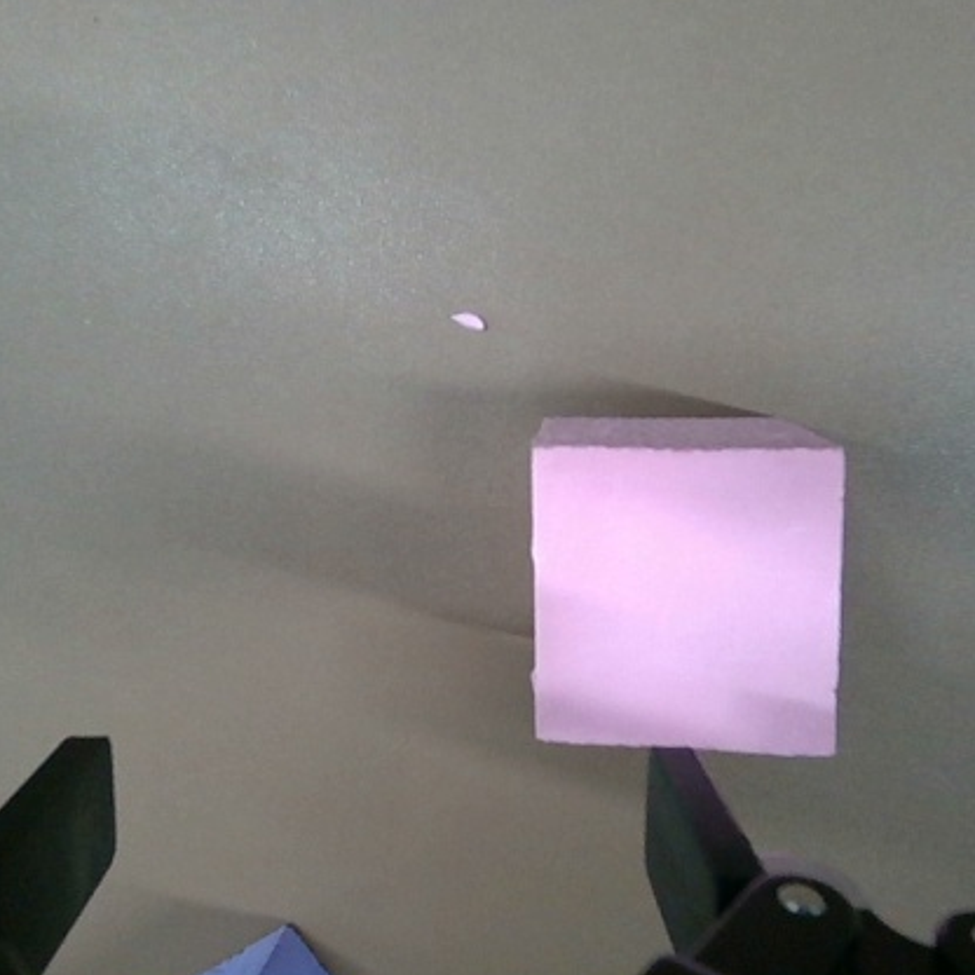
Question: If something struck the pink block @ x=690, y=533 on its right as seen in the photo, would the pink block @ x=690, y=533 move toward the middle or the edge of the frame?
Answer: The middle

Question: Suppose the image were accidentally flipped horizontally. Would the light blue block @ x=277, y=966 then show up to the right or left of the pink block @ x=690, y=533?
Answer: Right

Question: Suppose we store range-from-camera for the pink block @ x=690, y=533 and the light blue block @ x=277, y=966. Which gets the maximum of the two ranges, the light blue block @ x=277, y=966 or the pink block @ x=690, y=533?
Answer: The light blue block

